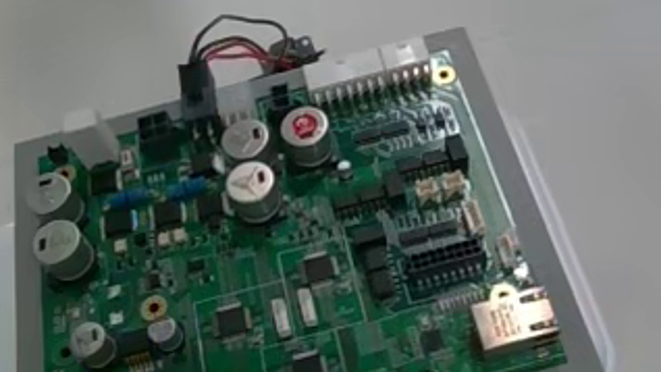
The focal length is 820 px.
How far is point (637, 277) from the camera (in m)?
0.42
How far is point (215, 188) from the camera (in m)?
0.31
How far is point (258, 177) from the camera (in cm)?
29.3
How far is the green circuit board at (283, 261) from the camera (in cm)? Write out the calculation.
True size ≈ 17.0 cm
Opposite edges: (44, 323), (503, 204)
Size in the image = √((503 − 44)² + (323 − 204)²) = 474 px
Distance from the camera = focal length × true size / size in the image = 820 × 17.0 / 474 = 29.4 cm
